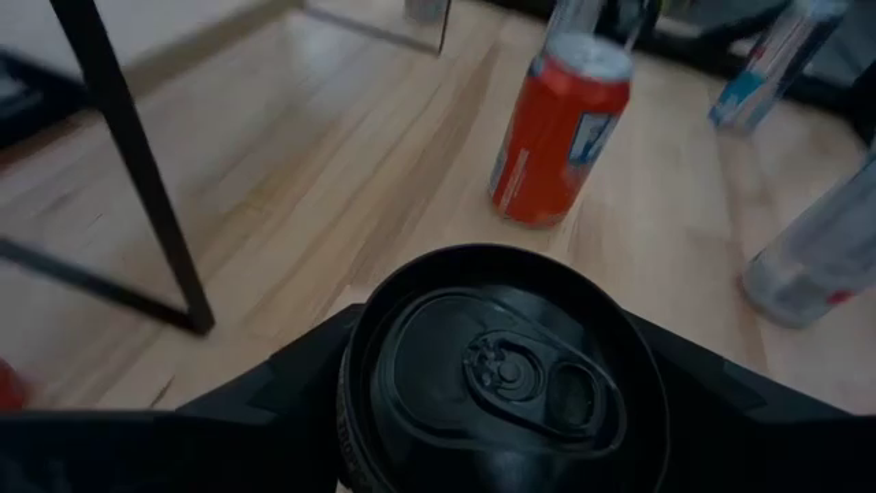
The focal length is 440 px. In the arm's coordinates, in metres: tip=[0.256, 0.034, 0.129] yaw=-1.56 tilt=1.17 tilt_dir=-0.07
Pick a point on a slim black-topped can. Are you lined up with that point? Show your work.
Slim black-topped can: at (503, 377)
Spot straight below the gripper: (481, 328)
Error right in the picture ≈ -0.002 m
Error up in the picture ≈ -0.026 m
Picture right, in the arm's axes = (cos(yaw), sin(yaw)) = (cos(-1.56), sin(-1.56)) = (0.011, -1.000)
Picture up, in the arm's axes = (-sin(yaw), cos(yaw)) = (1.000, 0.011)
Move = error right · picture right + error up · picture up = -0.002 · (0.011, -1.000) + (-0.026) · (1.000, 0.011) = (-0.026, 0.002) m
Goal = tip + move = (0.256, 0.034) + (-0.026, 0.002) = (0.230, 0.036) m
Length of the move = √((-0.026)² + 0.002²) = 0.026 m
Lined up (within 0.02 m)? 0.026 ≥ 0.02, so no
